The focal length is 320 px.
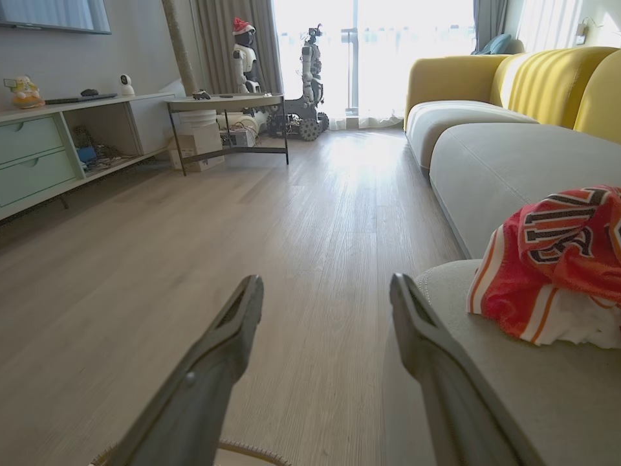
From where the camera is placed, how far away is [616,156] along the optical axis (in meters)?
0.84

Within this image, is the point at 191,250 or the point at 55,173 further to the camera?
the point at 55,173

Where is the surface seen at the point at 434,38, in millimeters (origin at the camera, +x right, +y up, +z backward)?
(1354, 2130, -3464)

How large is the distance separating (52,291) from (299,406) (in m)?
0.97

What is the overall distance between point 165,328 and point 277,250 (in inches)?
19.47

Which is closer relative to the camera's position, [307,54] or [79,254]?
[79,254]

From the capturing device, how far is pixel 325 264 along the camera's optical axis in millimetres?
1148

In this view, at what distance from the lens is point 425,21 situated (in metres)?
3.42

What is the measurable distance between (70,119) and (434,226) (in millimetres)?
2258

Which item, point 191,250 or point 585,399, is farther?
point 191,250

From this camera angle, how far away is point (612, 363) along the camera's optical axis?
0.28 meters

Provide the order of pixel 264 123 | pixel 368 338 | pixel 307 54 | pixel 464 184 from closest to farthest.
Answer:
1. pixel 368 338
2. pixel 464 184
3. pixel 307 54
4. pixel 264 123

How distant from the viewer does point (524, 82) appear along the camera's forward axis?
190.6 cm

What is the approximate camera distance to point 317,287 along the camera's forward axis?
1.02 meters

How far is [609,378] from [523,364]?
0.218 ft

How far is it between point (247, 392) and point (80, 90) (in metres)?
2.34

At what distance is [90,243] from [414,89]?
2602 millimetres

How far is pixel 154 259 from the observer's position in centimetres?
126.5

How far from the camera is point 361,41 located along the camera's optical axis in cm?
361.4

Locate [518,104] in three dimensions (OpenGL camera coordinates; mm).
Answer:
(1305, 807, -1966)

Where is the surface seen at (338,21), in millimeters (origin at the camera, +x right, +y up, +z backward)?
(313, 2369, -3579)

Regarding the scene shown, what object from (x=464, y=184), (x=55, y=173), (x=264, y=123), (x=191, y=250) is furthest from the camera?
(x=264, y=123)

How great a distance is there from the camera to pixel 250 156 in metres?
2.76
